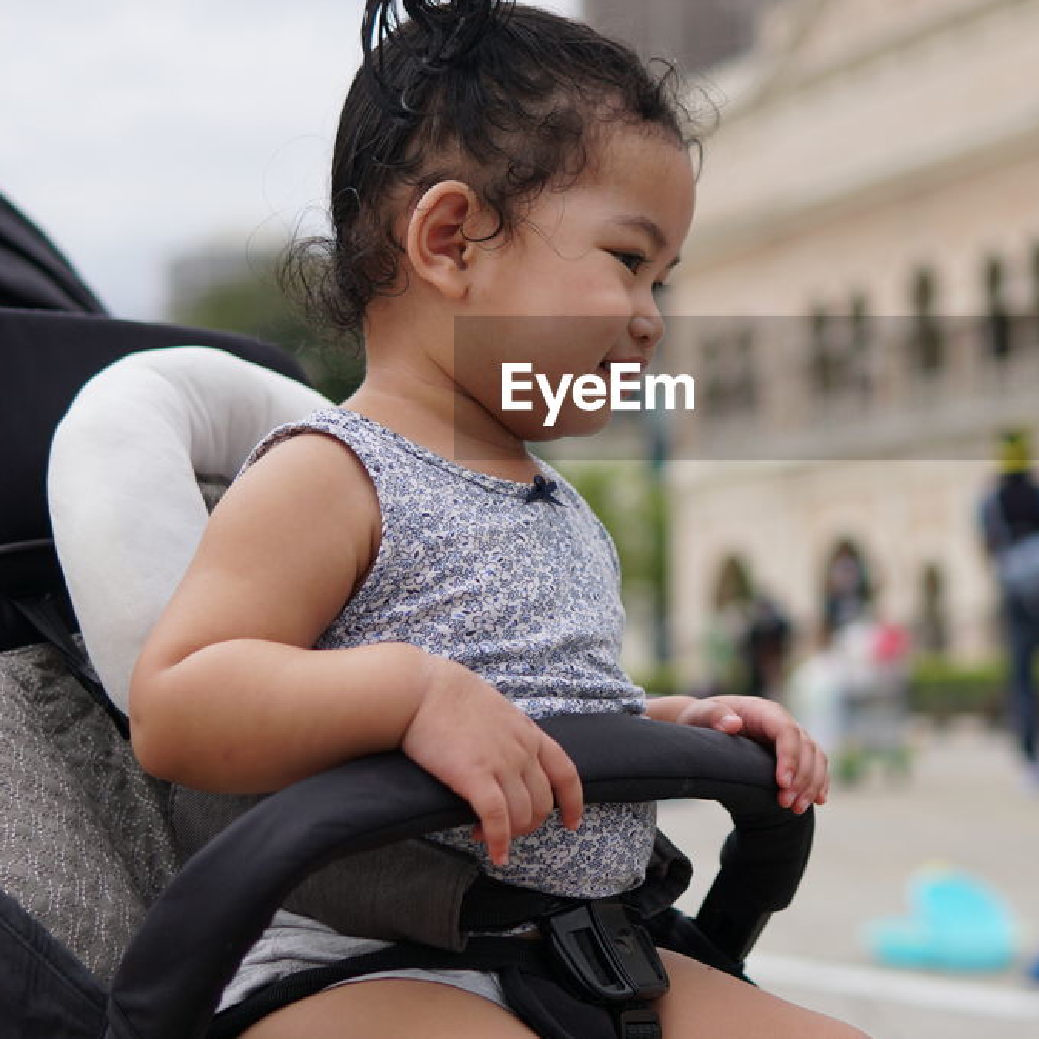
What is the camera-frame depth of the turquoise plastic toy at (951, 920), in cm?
472.7
